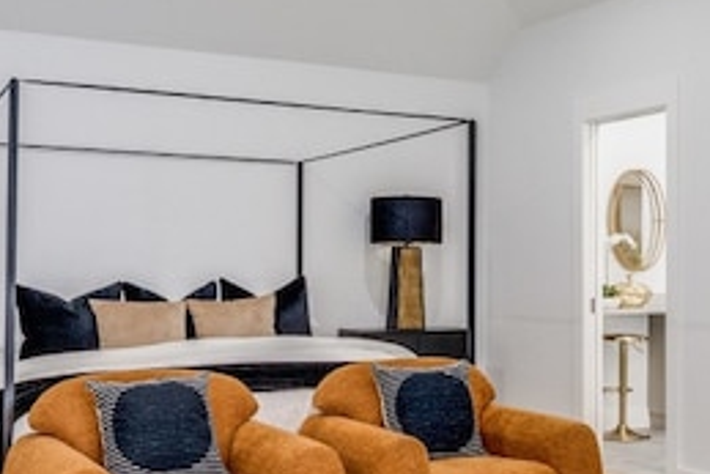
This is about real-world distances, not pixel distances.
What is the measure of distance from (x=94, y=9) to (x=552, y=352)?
3195mm

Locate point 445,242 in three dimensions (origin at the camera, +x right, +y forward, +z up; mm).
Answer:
(602, 6765, -38)

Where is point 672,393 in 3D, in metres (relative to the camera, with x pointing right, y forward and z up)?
(1.63, 5.15, -0.80)

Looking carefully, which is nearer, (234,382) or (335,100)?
(234,382)

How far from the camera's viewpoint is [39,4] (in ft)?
18.2

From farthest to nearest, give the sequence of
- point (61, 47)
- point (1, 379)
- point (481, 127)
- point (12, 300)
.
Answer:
point (481, 127)
point (61, 47)
point (1, 379)
point (12, 300)

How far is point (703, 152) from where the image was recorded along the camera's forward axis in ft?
16.4

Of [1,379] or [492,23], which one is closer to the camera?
[1,379]

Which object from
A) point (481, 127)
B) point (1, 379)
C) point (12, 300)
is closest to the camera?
point (12, 300)

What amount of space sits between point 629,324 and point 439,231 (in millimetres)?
1892

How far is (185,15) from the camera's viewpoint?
5.84 m

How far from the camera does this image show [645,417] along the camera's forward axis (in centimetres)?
721

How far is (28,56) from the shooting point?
225 inches

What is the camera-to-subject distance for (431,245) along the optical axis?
6625mm

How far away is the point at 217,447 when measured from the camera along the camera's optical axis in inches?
144

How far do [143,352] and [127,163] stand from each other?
1572 millimetres

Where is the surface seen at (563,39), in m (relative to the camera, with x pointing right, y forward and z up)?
(1.23, 6.06, 1.16)

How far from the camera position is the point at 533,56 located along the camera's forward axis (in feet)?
20.8

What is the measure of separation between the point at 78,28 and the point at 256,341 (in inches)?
80.8

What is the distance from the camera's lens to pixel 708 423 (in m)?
4.93

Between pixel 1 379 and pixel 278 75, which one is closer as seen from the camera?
pixel 1 379

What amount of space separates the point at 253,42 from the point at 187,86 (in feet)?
1.49

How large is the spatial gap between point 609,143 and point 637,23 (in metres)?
1.84
